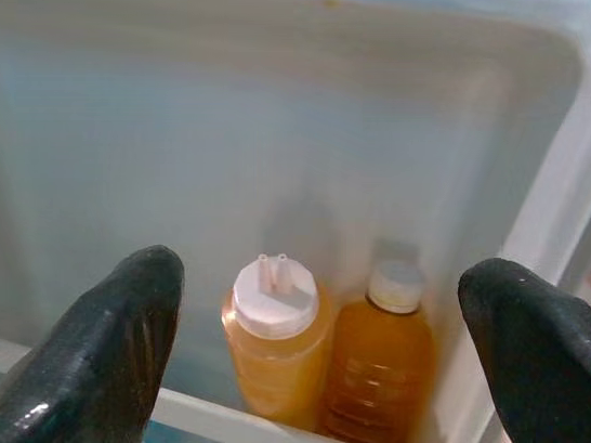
Find a plain white cap. Give the pixel, then the depth in meters.
x=396, y=286, 0.220 metres
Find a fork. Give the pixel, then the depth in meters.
not found
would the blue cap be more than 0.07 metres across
not in view
Where in the image can you see the white nozzle cap?
x=274, y=300
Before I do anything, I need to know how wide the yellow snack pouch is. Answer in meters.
not in this picture
